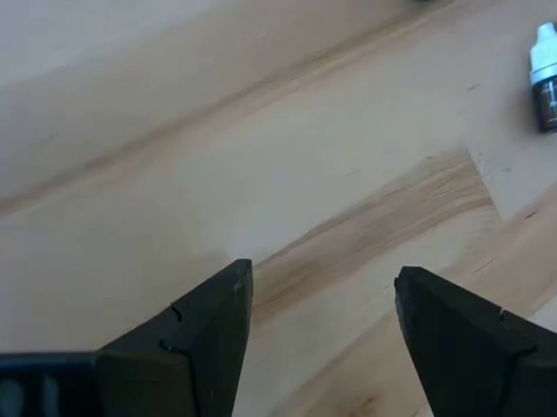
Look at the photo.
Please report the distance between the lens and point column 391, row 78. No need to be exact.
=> 0.15 m
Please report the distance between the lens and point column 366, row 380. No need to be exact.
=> 0.14 m
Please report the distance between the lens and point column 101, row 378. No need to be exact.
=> 0.03 m
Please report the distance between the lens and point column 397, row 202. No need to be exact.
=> 0.15 m
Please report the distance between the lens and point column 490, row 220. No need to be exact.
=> 0.16 m
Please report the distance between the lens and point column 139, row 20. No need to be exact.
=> 0.13 m
